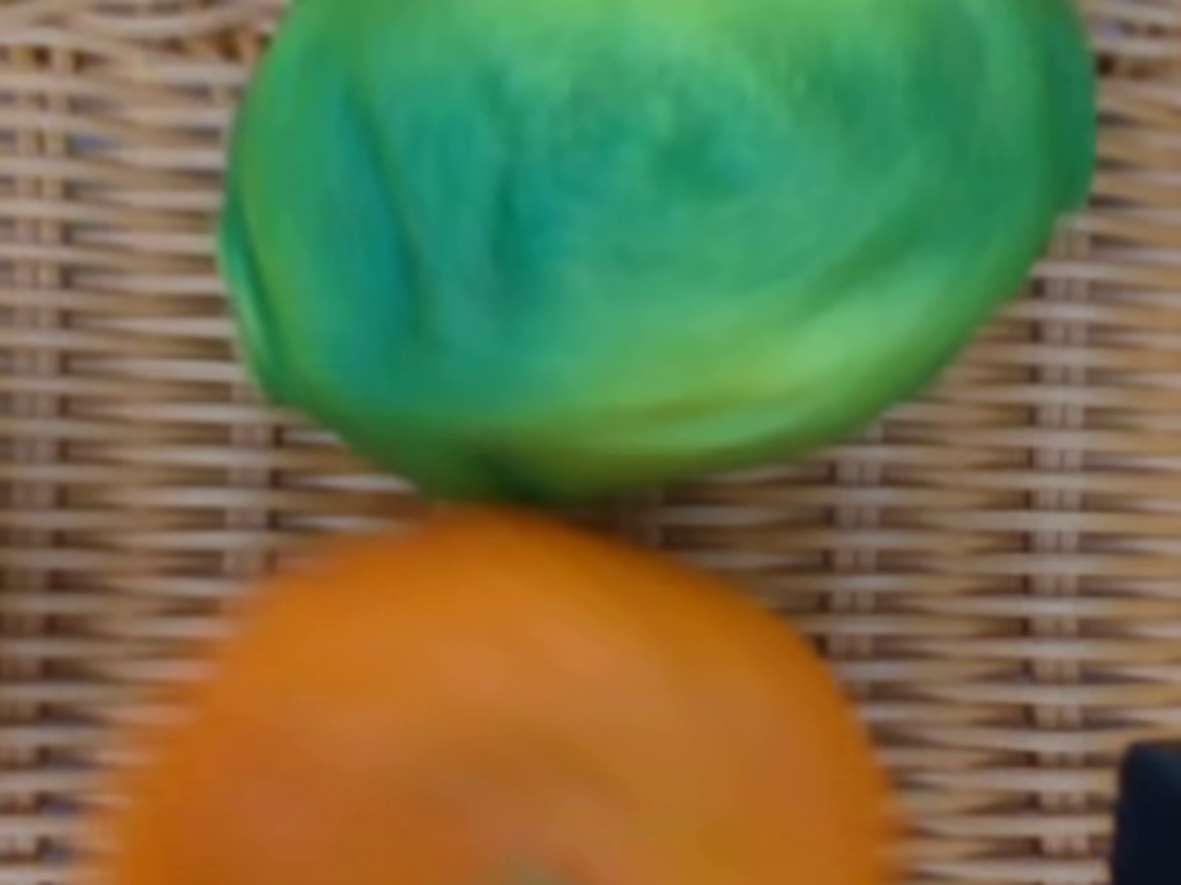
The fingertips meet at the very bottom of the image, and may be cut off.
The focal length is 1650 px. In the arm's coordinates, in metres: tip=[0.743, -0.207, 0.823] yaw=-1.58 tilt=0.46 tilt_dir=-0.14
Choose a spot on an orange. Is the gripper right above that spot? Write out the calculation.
Orange: at (502, 795)
Spot straight below the gripper: (517, 798)
Offset right in the picture ≈ -0.001 m
Offset up in the picture ≈ 0.000 m
Picture right, in the arm's axes = (cos(yaw), sin(yaw)) = (cos(-1.58), sin(-1.58)) = (-0.009, -1.000)
Picture up, in the arm's axes = (-sin(yaw), cos(yaw)) = (1.000, -0.009)
Move = offset right × picture right + offset up × picture up = -0.001 × (-0.009, -1.000) + 0.000 × (1.000, -0.009) = (0.000, 0.001) m
Target = tip + move = (0.743, -0.207) + (0.000, 0.001) = (0.743, -0.206) m
Distance to move = √(0.000² + 0.001²) = 0.001 m
Lined up (within 0.02 m)? 0.001 < 0.02, so yes
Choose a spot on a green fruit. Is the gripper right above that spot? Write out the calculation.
Green fruit: at (656, 138)
Spot straight below the gripper: (517, 798)
Offset right in the picture ≈ 0.011 m
Offset up in the picture ≈ 0.056 m
Picture right, in the arm's axes = (cos(yaw), sin(yaw)) = (cos(-1.58), sin(-1.58)) = (-0.009, -1.000)
Picture up, in the arm's axes = (-sin(yaw), cos(yaw)) = (1.000, -0.009)
Move = offset right × picture right + offset up × picture up = 0.011 × (-0.009, -1.000) + 0.056 × (1.000, -0.009) = (0.056, -0.012) m
Target = tip + move = (0.743, -0.207) + (0.056, -0.012) = (0.799, -0.219) m
Distance to move = √(0.056² + (-0.012)²) = 0.057 m
Lined up (within 0.02 m)? 0.057 ≥ 0.02, so no
